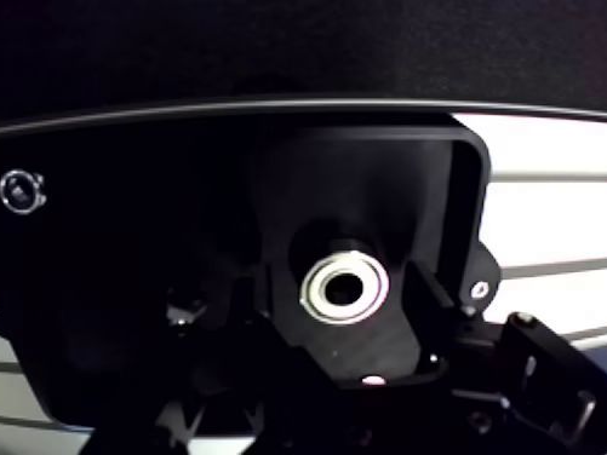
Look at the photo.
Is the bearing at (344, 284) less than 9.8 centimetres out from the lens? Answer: No.
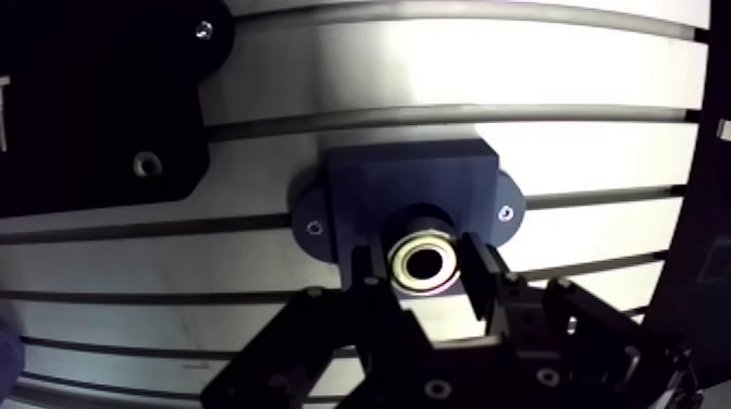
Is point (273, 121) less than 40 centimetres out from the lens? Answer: Yes.
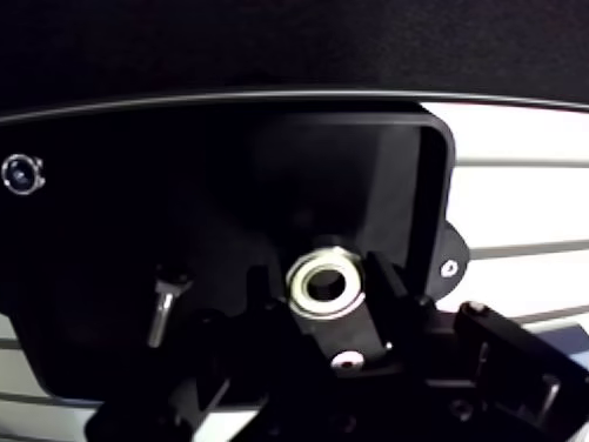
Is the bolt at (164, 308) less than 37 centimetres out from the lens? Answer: Yes.
